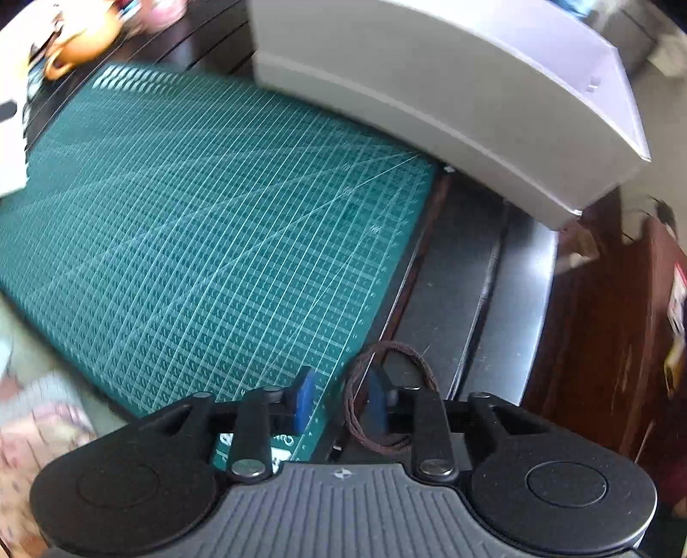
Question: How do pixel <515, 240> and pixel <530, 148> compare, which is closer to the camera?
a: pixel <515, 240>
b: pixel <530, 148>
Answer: b: pixel <530, 148>

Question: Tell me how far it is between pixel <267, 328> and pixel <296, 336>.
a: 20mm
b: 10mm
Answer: a: 20mm

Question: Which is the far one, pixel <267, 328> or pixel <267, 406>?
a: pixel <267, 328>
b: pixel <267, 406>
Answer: a: pixel <267, 328>

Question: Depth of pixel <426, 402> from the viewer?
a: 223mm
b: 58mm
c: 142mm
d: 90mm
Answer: d: 90mm

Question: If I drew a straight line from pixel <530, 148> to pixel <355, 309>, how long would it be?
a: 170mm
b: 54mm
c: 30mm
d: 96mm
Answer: a: 170mm

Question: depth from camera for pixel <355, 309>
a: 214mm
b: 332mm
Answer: a: 214mm

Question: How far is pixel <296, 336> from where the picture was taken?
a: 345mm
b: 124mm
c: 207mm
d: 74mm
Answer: c: 207mm

